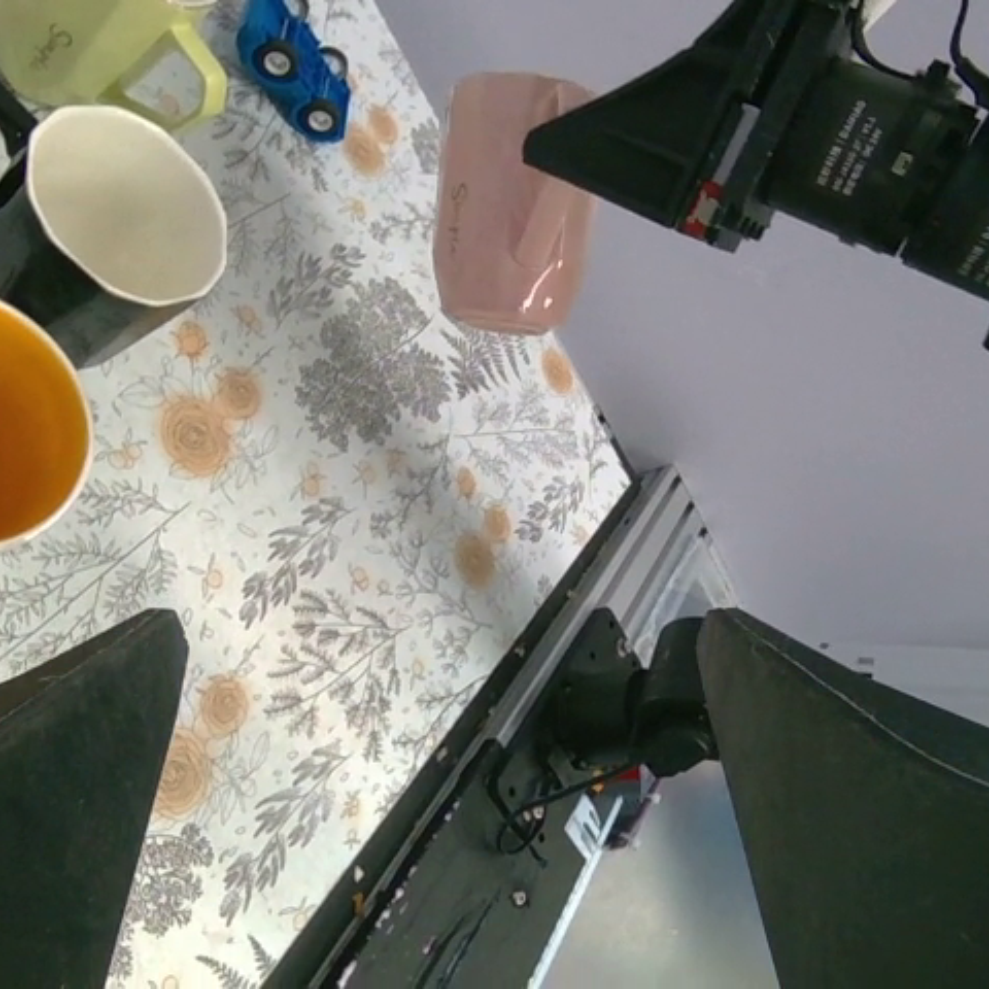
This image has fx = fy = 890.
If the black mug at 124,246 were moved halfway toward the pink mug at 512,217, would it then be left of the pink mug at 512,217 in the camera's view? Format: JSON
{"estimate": "yes"}
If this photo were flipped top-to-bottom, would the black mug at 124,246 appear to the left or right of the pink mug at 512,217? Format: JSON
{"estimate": "left"}
